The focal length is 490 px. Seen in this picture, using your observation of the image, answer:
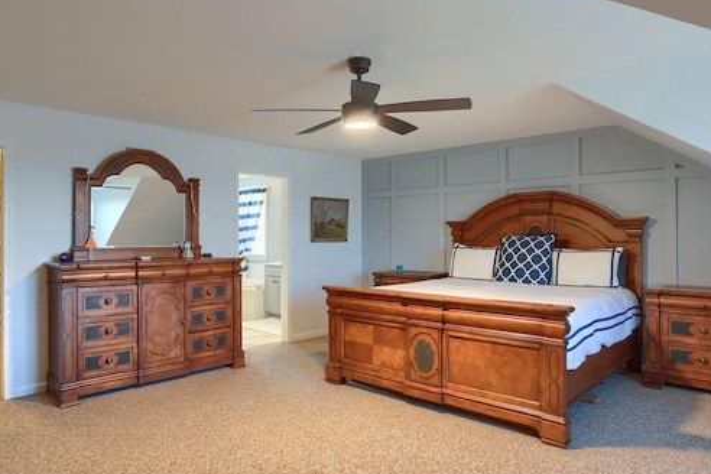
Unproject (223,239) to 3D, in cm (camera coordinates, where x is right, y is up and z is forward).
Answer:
(-141, -3, 521)

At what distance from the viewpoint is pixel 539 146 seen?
5296 millimetres

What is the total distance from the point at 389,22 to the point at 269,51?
749mm

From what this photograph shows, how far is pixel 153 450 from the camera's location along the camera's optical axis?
2879 millimetres

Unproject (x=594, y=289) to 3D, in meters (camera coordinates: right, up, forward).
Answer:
(2.06, -0.46, 4.27)

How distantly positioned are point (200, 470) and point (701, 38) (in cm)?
359

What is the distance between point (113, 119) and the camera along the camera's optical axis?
174 inches

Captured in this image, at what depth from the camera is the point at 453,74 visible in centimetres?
328

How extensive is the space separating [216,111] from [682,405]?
14.2ft

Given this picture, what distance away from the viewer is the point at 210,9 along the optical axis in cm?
234

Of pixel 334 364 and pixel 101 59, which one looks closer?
pixel 101 59

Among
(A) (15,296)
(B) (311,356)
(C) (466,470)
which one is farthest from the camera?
(B) (311,356)

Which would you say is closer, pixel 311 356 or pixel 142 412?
pixel 142 412

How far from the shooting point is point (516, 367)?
124 inches

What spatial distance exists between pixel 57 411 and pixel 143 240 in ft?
5.40

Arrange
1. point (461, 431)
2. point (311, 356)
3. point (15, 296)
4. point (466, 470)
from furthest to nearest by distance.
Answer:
point (311, 356)
point (15, 296)
point (461, 431)
point (466, 470)

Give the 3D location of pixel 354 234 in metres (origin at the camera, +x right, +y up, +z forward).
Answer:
(-0.01, 0.03, 6.75)

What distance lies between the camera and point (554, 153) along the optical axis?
520cm

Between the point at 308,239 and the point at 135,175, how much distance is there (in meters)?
2.24

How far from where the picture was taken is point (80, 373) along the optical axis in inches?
148

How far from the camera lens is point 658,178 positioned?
458cm

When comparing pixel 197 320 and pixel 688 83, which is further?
pixel 197 320

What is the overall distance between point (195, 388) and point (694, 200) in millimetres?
4633
